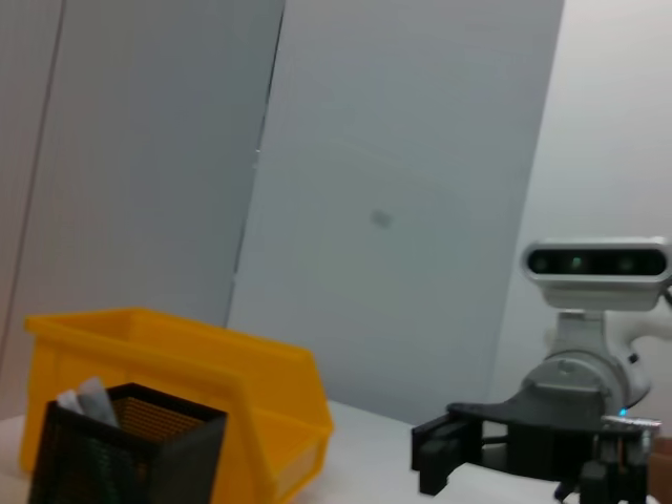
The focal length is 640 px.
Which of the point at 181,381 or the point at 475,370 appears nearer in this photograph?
the point at 181,381

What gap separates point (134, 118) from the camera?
690 mm

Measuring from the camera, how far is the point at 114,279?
2.315 ft

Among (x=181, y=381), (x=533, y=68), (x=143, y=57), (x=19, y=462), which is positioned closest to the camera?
(x=181, y=381)

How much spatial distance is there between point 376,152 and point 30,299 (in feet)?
1.74

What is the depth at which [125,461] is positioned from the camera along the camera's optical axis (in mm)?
319

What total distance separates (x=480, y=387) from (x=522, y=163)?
331mm

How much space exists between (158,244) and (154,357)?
1.126 ft

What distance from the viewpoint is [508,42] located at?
0.92 meters

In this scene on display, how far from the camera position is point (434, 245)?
3.082ft

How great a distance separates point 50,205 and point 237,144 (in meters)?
0.35

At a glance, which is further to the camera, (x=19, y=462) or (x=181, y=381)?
(x=19, y=462)

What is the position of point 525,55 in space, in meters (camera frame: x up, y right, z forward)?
(0.286, 0.280, 0.920)

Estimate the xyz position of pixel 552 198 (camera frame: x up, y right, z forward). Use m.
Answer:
(0.158, 0.624, 1.794)

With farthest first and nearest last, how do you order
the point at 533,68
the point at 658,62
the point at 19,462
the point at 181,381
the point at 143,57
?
the point at 658,62, the point at 533,68, the point at 143,57, the point at 19,462, the point at 181,381

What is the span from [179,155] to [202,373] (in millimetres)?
408

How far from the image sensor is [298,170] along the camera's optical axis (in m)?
0.96

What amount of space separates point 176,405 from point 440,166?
2.112ft

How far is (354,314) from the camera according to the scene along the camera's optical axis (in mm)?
954

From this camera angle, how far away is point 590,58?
1.75 metres

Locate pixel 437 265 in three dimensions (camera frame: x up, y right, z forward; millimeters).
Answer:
(-14, 159, 939)

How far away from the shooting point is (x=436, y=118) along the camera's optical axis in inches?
36.89

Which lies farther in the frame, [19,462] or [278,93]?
[278,93]
